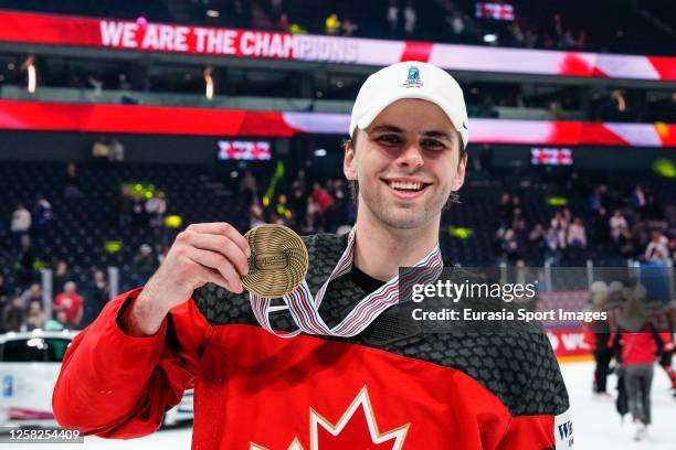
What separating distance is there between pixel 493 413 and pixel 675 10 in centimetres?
2649

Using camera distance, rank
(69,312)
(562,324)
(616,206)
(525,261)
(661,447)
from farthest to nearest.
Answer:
(616,206)
(525,261)
(69,312)
(661,447)
(562,324)

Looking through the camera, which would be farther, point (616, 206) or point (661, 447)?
point (616, 206)

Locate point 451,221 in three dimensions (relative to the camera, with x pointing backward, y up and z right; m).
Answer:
(-17.30, 0.08, 2.33)

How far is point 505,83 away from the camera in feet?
71.5

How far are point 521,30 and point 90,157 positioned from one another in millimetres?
12144

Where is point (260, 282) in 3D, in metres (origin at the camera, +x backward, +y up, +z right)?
(-1.42, -0.10, -0.13)

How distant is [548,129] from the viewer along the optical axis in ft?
68.3

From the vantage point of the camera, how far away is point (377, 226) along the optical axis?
171 cm

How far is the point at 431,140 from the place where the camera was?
1.65 meters

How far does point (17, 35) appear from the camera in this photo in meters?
16.7

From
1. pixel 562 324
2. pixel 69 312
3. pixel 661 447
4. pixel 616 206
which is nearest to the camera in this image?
pixel 562 324

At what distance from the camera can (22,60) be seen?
56.5 ft

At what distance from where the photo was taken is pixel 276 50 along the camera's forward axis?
62.0 ft

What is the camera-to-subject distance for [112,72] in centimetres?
1828

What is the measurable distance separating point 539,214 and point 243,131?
667cm

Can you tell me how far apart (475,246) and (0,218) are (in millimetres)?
8780

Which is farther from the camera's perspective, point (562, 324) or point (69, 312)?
point (69, 312)

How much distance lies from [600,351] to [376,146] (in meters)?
7.38

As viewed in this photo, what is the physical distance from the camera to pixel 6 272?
10.4 m

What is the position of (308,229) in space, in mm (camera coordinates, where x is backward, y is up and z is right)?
(-14984, -89, -521)

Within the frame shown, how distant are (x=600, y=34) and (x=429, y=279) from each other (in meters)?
24.3

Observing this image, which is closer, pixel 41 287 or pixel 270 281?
pixel 270 281
